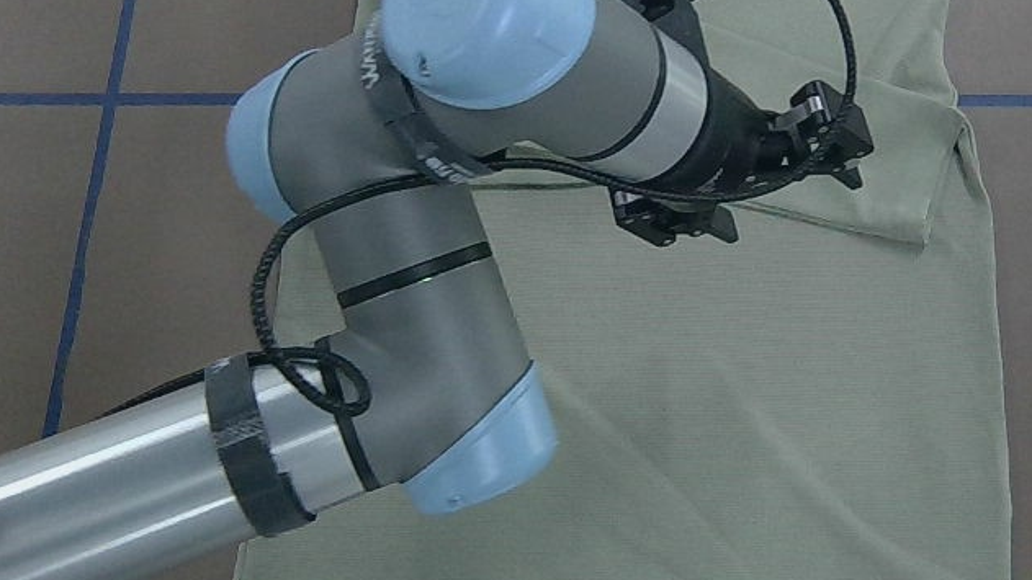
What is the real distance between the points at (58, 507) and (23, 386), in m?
0.40
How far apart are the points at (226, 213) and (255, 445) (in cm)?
41.4
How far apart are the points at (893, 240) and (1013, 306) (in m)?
0.10
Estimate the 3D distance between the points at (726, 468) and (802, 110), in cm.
29.9
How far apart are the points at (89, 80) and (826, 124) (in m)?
0.61
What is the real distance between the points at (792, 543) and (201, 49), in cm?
59.1
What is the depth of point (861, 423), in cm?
80.7
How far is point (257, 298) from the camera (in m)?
0.83
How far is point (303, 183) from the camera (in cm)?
51.9
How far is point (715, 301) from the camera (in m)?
0.84
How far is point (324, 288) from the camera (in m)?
0.84
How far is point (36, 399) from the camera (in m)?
0.81
